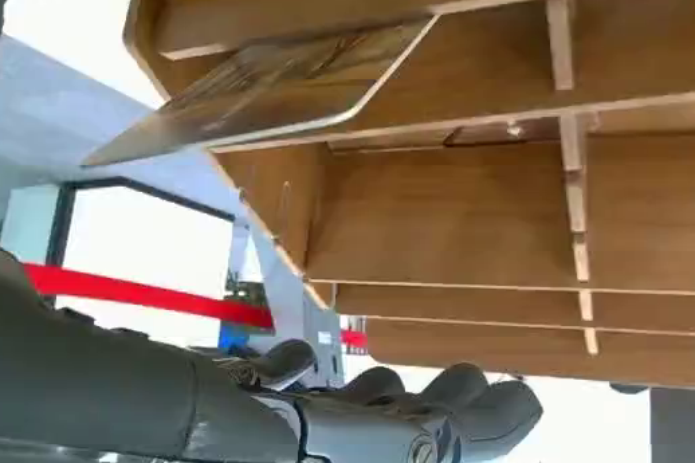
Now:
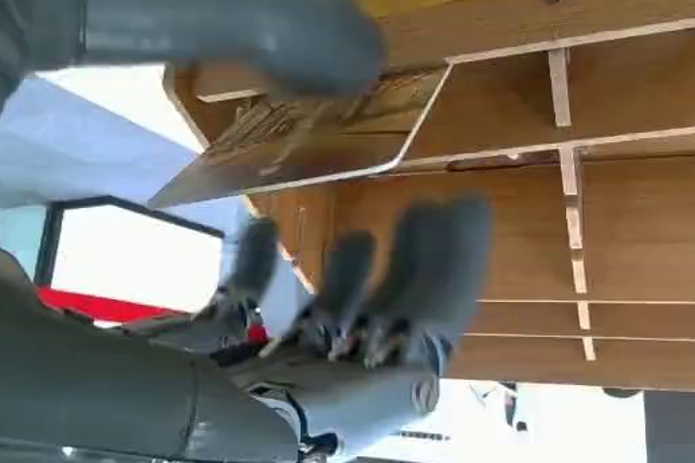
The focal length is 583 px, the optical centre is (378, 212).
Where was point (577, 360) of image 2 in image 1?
[578, 353]
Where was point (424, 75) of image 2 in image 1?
[404, 27]
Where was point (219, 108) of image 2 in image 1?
[185, 66]
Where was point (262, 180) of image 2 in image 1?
[207, 134]
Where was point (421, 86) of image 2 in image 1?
[399, 37]
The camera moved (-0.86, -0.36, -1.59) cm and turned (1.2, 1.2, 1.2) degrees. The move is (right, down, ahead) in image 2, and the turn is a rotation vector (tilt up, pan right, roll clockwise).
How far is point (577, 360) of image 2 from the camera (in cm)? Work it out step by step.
Same point in image 1: (578, 353)
Lens distortion: small
With the camera's turn undone = (578, 353) rotated by (-1.2, -1.2, -1.2) degrees = (568, 361)
Shift in x = 568 - 577 = -9 px, too small to triangulate
Depth by eye ≈ 24.4 cm
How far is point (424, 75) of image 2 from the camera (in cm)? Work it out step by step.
Same point in image 1: (404, 27)
Lens distortion: small
With the camera's turn undone = (404, 27) rotated by (-1.2, -1.2, -1.2) degrees = (388, 40)
Shift in x = 388 - 424 = -36 px
Pixels from centre = 388 - 378 = 10 px
Depth = (focal length · move right - pixels from centre · move ahead) / shift = (583 · (-0.86) - 10 · (-1.59)) / (-36) = (-501.38 - (-15.9)) / (-36) = -485.48 / (-36) = 13.5 cm
